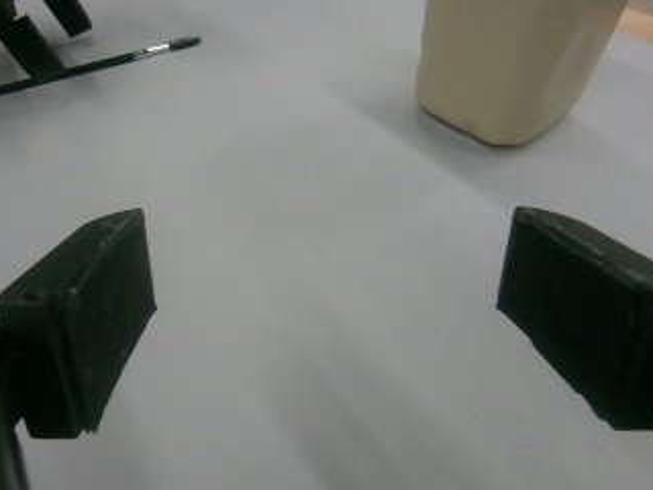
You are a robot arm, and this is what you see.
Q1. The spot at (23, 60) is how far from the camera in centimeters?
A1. About 28.2 centimeters.

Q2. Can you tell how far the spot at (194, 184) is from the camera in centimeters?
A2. About 25.5 centimeters.

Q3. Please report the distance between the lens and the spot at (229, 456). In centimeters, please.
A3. About 15.7 centimeters.

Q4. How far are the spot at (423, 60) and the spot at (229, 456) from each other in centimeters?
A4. About 23.5 centimeters.

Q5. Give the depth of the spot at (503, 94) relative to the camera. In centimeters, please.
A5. About 24.2 centimeters.

